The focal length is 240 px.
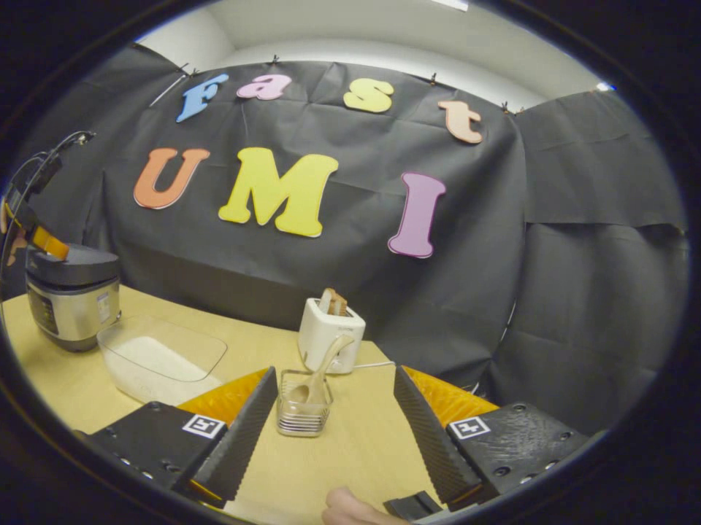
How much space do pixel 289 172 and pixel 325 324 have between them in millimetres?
556

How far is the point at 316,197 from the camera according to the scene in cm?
73.2

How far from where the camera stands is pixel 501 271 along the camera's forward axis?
0.74m

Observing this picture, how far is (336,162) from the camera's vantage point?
29.04 inches

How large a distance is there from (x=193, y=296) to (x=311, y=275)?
42.2cm

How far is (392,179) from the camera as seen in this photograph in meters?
0.76

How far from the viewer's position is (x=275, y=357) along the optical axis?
0.54 meters

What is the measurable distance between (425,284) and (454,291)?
10.7 cm

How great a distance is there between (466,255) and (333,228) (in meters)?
0.46

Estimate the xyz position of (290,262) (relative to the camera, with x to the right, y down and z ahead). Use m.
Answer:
(-0.184, -0.002, 0.725)

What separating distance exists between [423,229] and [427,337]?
1.349 feet

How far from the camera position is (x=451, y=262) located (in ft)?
2.49

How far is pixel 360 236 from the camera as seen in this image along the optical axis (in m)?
0.74

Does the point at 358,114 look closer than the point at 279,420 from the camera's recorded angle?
No

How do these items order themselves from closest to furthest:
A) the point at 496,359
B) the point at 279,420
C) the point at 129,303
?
the point at 279,420 → the point at 129,303 → the point at 496,359

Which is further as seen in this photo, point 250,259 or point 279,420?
point 250,259

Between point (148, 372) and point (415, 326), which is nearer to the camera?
point (148, 372)

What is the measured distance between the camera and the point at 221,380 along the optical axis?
1.214 ft

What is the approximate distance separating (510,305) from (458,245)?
1.093 feet

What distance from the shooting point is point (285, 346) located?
0.62 m

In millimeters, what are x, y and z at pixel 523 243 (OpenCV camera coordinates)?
(653, -101, 739)

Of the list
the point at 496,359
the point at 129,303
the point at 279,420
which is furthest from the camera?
the point at 496,359

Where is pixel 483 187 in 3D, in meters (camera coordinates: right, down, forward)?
(0.490, -0.327, 0.757)
